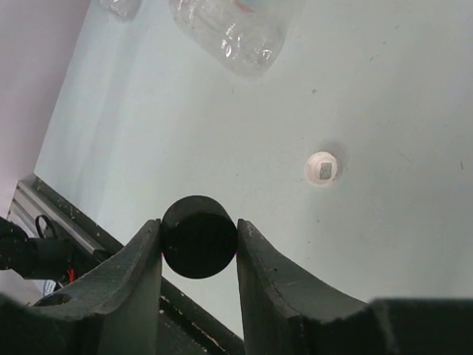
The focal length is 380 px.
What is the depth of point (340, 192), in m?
0.324
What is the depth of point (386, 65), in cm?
31.8
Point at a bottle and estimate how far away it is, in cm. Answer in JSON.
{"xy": [241, 38], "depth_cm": 44.2}
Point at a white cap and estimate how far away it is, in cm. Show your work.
Position in the image: (322, 165)
Edges: (305, 169), (339, 169)
Span in pixels = 339 - 305 = 34 px
Actual span ≈ 3.1 cm
Depth = focal length · actual span / span in pixels = 380 · 3.1 / 34 = 34.6 cm
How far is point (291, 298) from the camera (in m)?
0.073
